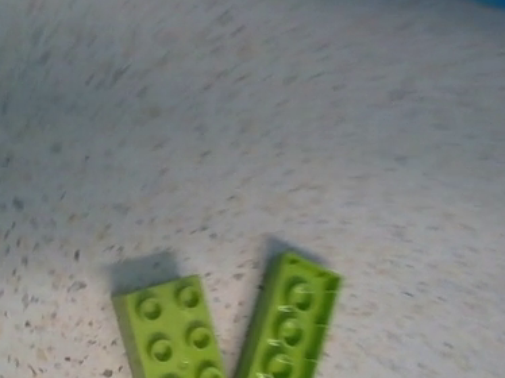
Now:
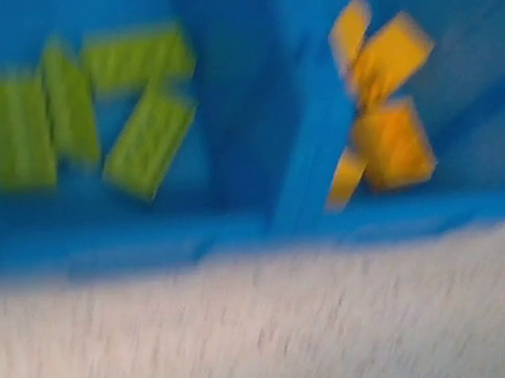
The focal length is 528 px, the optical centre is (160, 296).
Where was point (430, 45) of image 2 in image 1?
out of view
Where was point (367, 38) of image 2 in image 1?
out of view
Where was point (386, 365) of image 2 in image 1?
[504, 161]
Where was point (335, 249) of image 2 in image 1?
[483, 22]
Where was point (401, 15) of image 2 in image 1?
out of view
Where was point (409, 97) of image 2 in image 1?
out of view
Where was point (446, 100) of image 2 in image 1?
out of view
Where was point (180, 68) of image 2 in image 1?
out of view
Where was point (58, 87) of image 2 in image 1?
out of view
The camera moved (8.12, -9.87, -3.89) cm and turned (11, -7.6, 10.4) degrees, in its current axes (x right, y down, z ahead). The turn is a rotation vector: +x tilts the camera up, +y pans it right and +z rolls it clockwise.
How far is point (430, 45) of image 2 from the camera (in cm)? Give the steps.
Same point in image 1: out of view, so can't triangulate
Depth by eye ≈ 33.8 cm
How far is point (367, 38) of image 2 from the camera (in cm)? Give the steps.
Same point in image 1: out of view, so can't triangulate
Depth by eye ≈ 36.1 cm
